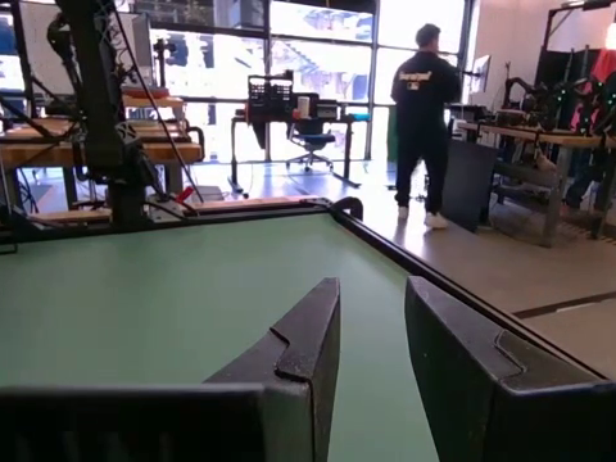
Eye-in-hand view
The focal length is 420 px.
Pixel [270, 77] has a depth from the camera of 346 cm.
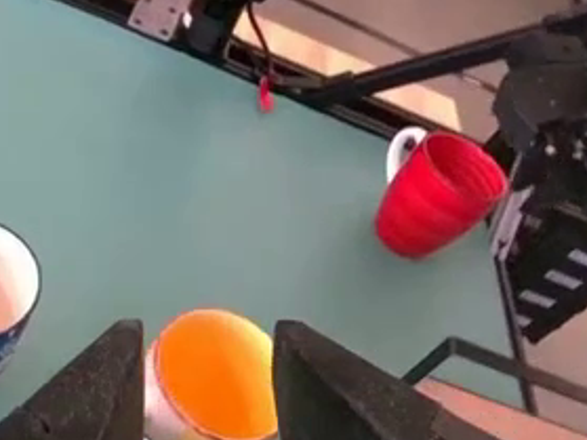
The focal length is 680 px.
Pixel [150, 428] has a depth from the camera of 37 cm.
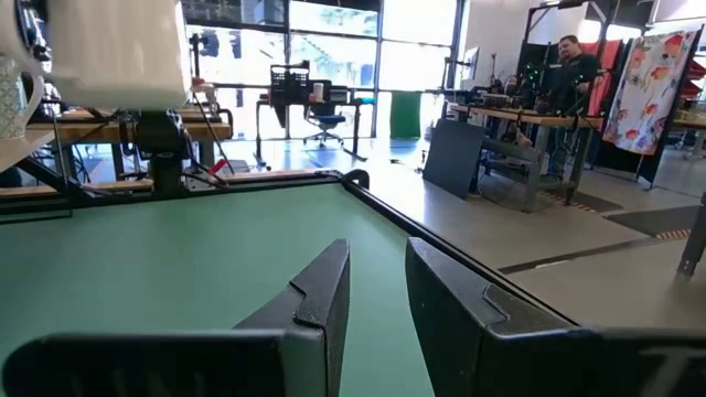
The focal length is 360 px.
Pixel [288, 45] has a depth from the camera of 414 cm.
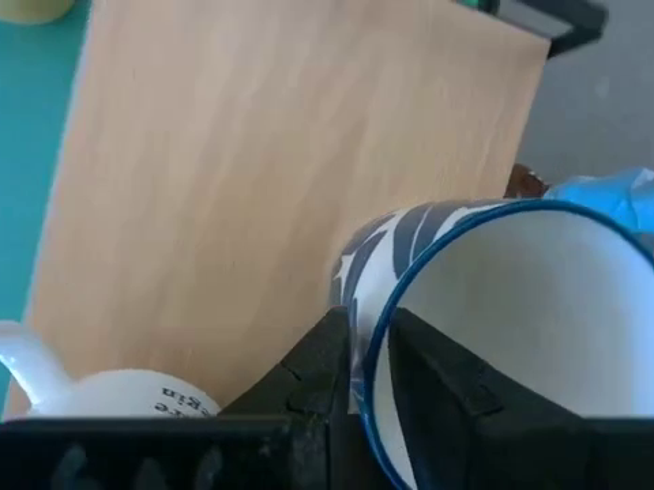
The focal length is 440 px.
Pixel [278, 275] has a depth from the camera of 20 cm.
